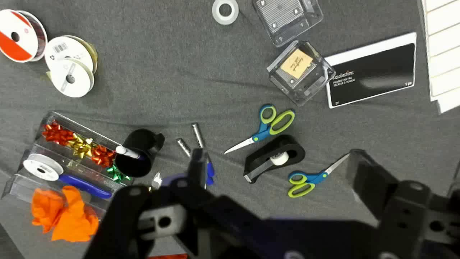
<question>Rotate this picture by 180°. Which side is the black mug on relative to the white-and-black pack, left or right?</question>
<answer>Right.</answer>
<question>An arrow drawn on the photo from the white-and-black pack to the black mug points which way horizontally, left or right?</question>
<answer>Left.</answer>
